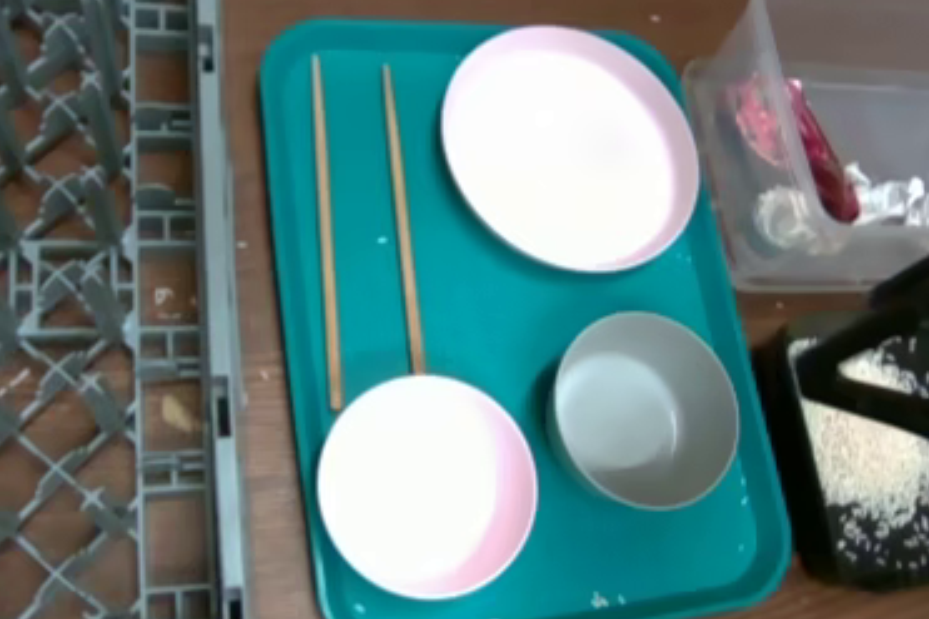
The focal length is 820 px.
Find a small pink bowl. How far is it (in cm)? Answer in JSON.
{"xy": [424, 472], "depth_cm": 46.7}
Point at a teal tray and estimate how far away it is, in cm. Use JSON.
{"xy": [619, 567], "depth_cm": 50.2}
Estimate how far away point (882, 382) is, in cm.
59.0
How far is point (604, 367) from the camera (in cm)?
52.8
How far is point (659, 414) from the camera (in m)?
0.53
